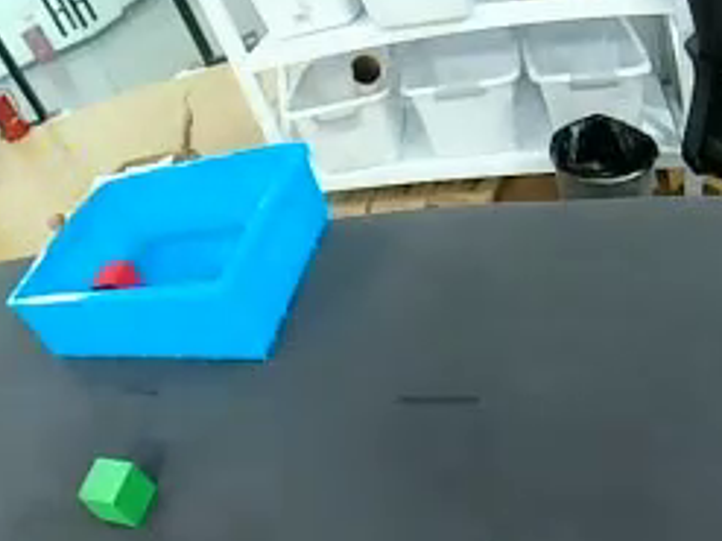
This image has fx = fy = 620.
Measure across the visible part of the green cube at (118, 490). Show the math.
True span ≈ 4.7 cm
Opposite edges: (85, 474), (153, 508)
Span in the image = √((153 - 85)² + (508 - 474)²) = 76 px
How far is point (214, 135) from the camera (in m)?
2.489
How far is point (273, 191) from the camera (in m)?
0.420
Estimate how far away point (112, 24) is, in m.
3.336
